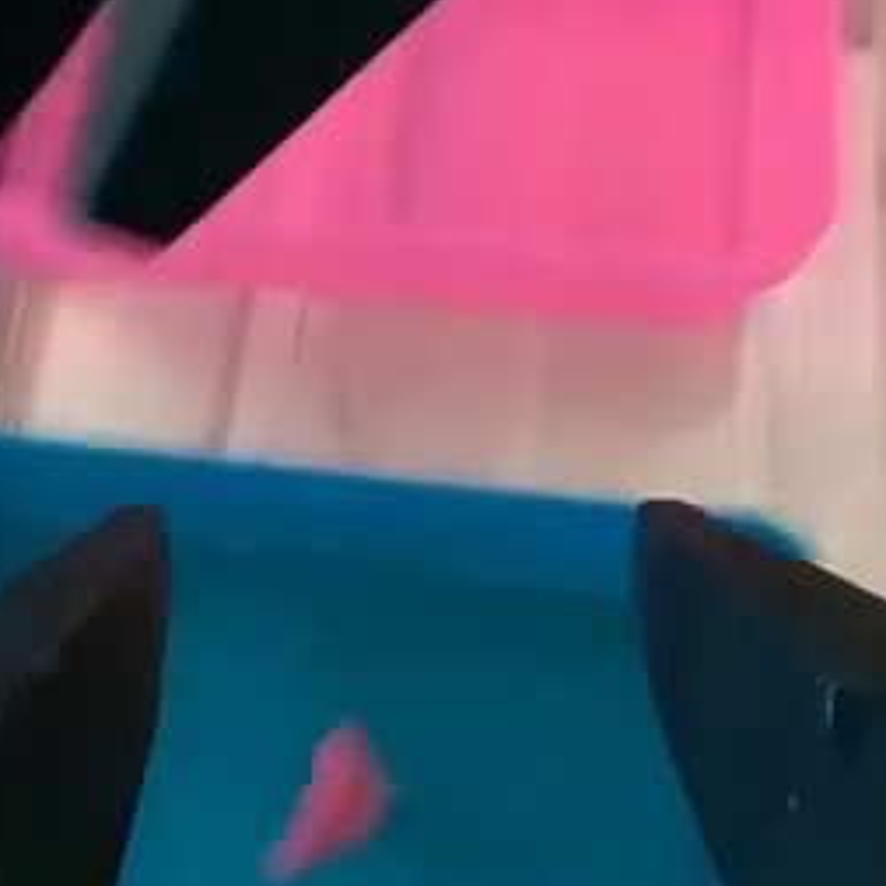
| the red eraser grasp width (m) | 0.024 |
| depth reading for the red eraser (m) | 0.298 |
